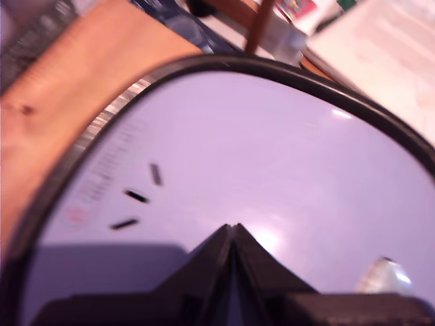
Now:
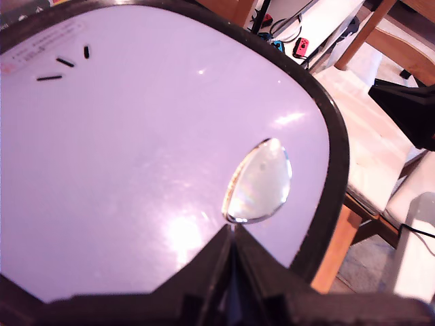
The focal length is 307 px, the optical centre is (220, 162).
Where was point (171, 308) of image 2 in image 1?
on the gripper
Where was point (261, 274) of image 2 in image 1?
on the gripper
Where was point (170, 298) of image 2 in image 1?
on the gripper
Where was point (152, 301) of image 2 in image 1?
on the gripper
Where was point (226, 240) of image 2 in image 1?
on the gripper
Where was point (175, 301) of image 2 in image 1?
on the gripper
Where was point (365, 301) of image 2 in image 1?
on the gripper
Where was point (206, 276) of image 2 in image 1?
on the gripper
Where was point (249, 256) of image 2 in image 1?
on the gripper
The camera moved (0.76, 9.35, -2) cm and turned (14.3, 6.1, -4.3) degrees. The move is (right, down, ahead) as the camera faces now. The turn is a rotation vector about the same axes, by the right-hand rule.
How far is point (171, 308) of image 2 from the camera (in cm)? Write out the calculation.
Match in image 1: it moves with the camera, so can't triangulate
Depth by eye ~ 5.5 cm
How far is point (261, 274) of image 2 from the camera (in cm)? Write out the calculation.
Match in image 1: it moves with the camera, so can't triangulate
Depth by eye ~ 8.8 cm
